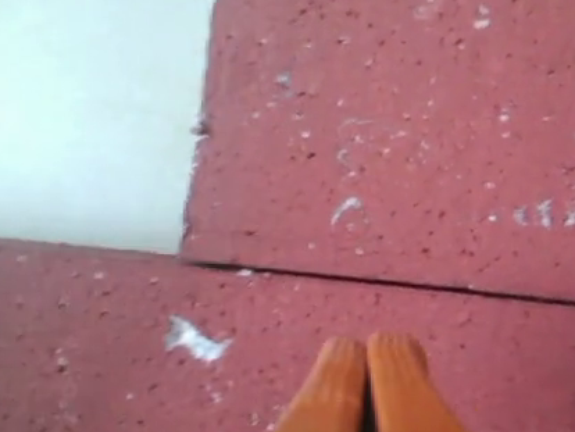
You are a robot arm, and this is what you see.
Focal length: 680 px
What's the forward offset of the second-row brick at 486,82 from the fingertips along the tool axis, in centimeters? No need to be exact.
approximately 9cm
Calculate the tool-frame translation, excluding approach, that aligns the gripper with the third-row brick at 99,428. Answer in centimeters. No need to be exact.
7cm left / 5cm down
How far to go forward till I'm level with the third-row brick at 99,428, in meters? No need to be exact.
approximately 0.05m
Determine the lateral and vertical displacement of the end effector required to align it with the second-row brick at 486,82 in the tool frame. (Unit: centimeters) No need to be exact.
3cm right / 4cm up
